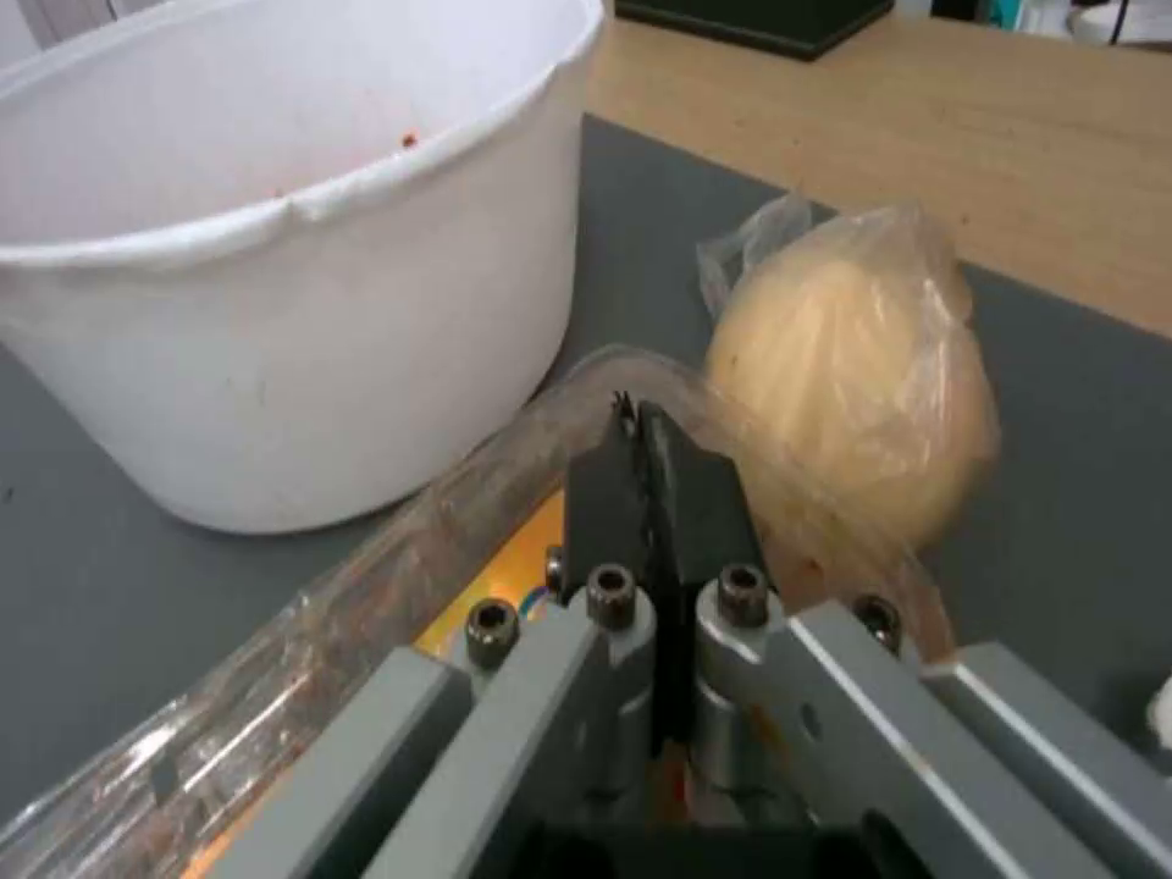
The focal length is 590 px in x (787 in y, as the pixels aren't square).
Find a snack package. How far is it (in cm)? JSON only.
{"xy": [844, 343], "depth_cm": 14.5}
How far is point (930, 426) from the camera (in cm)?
14.5
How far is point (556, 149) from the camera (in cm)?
19.0
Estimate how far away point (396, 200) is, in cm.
14.8
